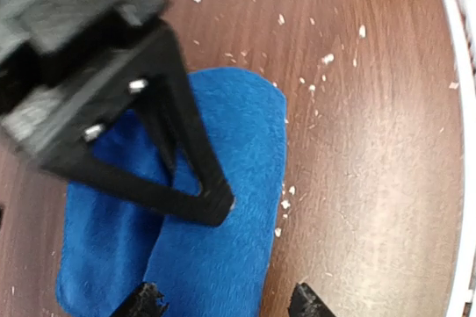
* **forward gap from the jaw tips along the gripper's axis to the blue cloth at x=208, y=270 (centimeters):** 1.7
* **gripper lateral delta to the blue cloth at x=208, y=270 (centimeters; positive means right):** -0.5
